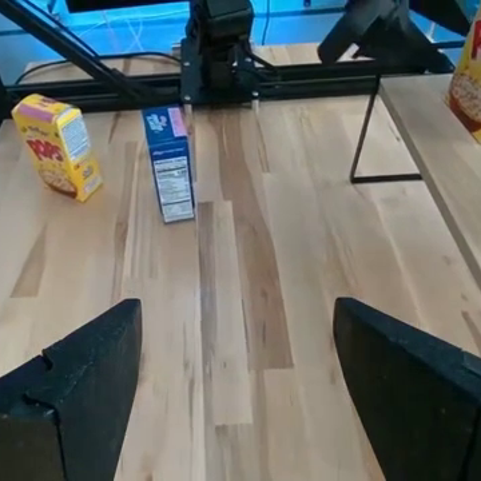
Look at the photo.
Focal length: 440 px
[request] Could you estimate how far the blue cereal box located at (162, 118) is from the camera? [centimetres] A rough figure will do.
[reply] Close to 48 cm.
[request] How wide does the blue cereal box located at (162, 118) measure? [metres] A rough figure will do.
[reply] About 0.04 m across.
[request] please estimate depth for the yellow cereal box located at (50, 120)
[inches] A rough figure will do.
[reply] 19 in.
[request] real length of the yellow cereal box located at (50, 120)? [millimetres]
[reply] Around 139 mm long.
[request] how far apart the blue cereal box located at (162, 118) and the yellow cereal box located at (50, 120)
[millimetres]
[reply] I get 128 mm.
